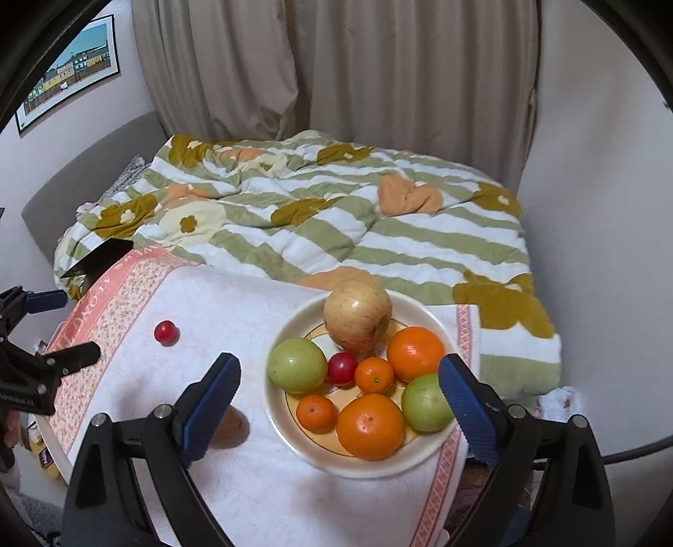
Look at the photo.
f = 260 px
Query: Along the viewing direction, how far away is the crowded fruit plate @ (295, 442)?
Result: 19 cm
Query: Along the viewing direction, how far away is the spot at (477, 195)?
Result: 78 cm
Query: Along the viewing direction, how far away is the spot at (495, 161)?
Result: 102 cm
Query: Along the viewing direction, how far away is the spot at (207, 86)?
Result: 94 cm
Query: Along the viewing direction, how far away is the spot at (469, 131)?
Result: 97 cm
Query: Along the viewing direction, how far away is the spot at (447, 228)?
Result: 69 cm
